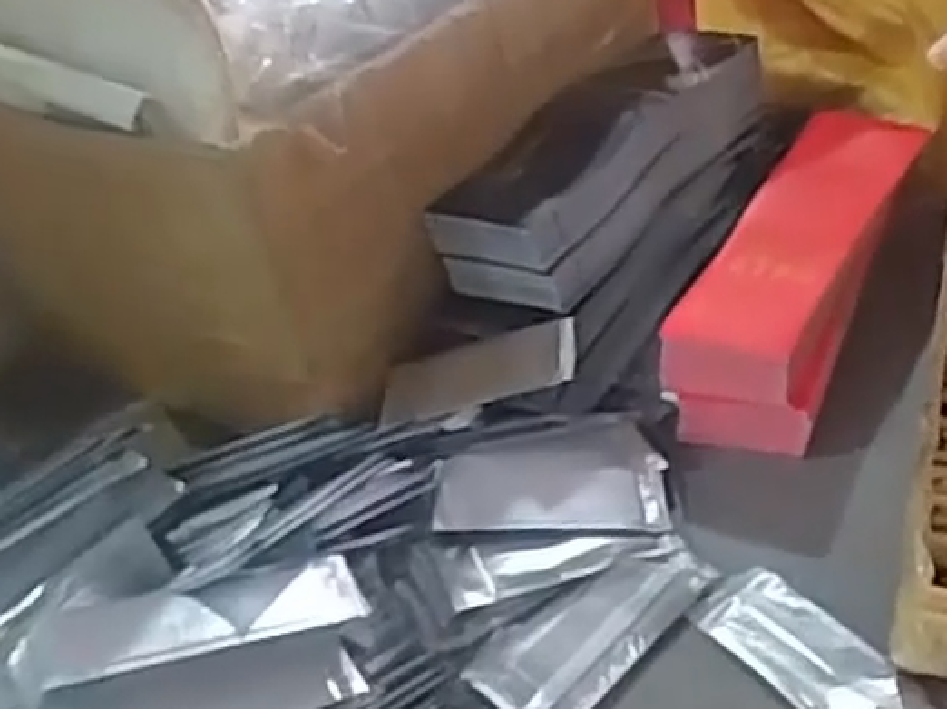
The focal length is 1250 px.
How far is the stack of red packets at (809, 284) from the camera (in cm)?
79.2
